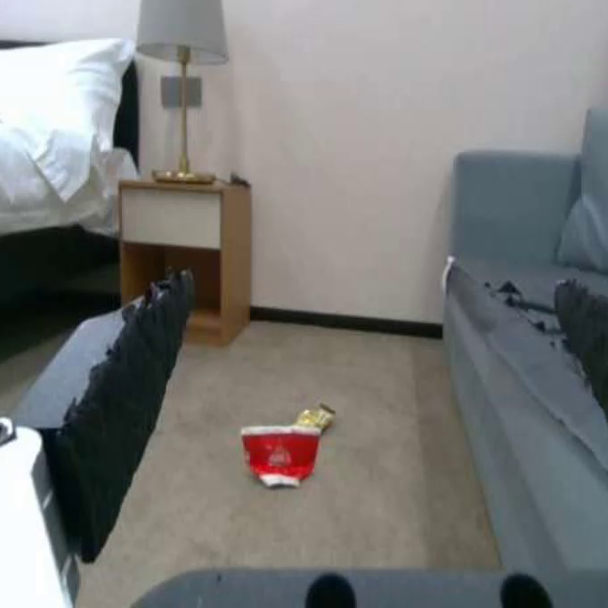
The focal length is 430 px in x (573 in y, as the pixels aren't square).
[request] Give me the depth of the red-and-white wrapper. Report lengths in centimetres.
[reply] 93.1 cm
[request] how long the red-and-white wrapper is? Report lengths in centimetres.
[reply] 15.1 cm
